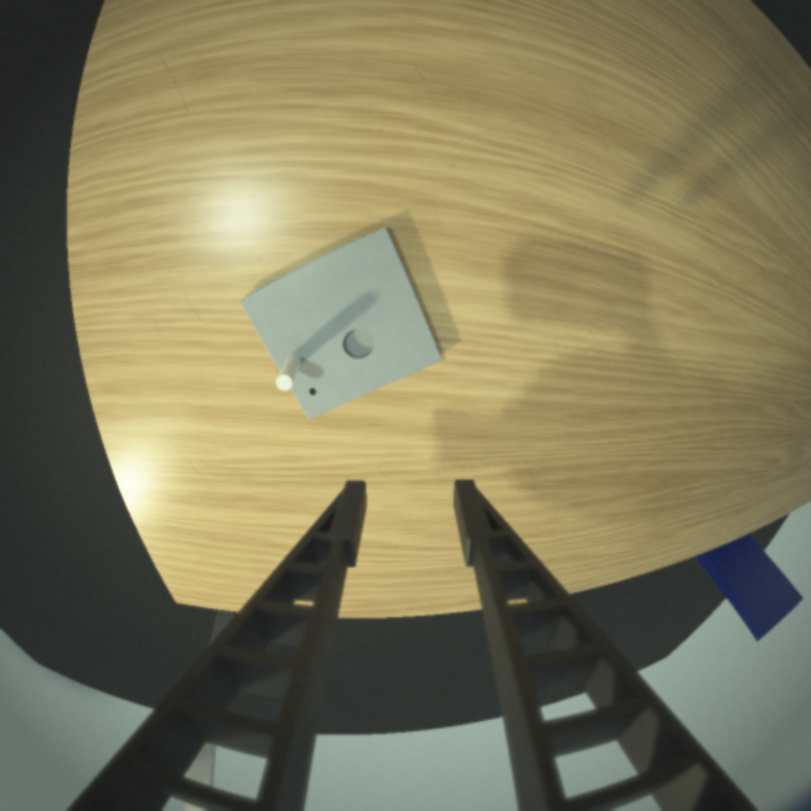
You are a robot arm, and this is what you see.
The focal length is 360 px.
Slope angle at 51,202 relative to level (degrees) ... 0
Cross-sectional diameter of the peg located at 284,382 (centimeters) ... 0.7
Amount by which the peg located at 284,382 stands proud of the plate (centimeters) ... 2.9
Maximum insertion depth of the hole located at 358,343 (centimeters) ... 0.5
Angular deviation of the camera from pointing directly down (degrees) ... 28
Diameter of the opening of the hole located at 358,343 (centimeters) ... 1.6
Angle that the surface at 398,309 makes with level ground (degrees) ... 0
